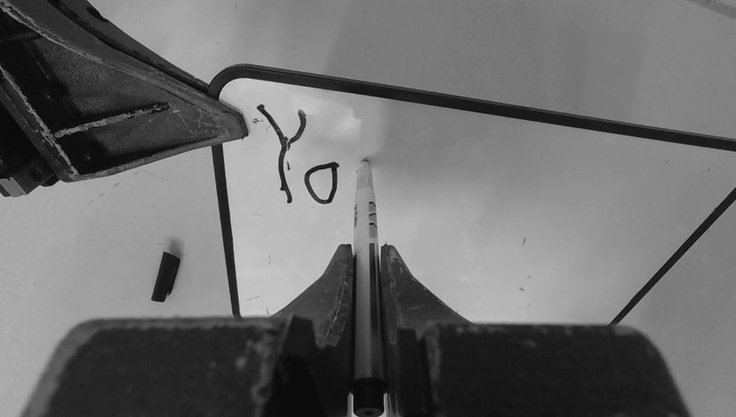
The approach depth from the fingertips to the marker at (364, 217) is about two centimetres.
